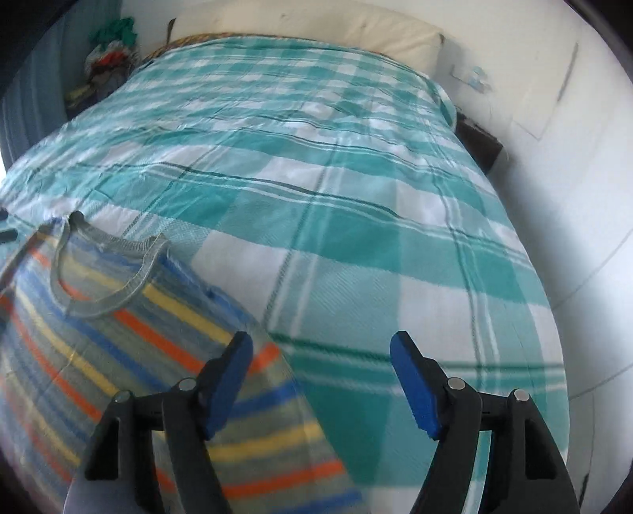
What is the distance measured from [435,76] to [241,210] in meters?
1.554

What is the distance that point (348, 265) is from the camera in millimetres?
212

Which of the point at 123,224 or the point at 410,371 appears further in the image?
the point at 123,224

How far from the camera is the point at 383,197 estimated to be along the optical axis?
28.4 centimetres

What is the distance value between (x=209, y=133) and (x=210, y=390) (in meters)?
0.433

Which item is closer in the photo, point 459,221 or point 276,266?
point 276,266

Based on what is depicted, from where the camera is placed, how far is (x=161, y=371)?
13.4cm

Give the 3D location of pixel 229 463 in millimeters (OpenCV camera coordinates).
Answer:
(-56, 119, 109)

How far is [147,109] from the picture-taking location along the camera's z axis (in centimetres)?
46.8

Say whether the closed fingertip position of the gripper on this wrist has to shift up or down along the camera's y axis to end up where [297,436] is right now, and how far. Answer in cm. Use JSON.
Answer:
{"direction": "down", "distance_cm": 6.7}

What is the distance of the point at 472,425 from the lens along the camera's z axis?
49 millimetres

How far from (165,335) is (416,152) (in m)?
0.479

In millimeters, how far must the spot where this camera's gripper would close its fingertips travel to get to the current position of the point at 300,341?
43

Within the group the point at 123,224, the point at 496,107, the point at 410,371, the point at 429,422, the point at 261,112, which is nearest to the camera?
the point at 429,422

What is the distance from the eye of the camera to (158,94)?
590mm

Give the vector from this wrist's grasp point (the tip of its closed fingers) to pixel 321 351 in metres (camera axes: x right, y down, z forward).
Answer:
(0.000, 0.020, 0.035)

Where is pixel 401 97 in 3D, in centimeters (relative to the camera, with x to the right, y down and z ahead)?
(30.7, -65.6, 71.0)

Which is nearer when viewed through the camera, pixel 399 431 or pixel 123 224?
pixel 399 431

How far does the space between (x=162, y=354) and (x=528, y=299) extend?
1.181ft

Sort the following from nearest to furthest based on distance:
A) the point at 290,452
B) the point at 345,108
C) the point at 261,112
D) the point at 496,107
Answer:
the point at 290,452 → the point at 261,112 → the point at 345,108 → the point at 496,107

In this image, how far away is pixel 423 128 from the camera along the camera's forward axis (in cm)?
53.7

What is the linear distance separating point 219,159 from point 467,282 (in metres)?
0.343

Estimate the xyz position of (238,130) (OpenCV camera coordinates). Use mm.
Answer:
(-144, -251, 366)

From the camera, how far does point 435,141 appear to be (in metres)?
0.475

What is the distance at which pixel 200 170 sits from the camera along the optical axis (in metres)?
0.273

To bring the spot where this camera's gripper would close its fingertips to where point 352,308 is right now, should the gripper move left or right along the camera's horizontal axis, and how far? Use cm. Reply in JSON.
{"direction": "right", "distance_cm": 2.5}

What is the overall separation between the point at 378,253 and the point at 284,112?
423mm
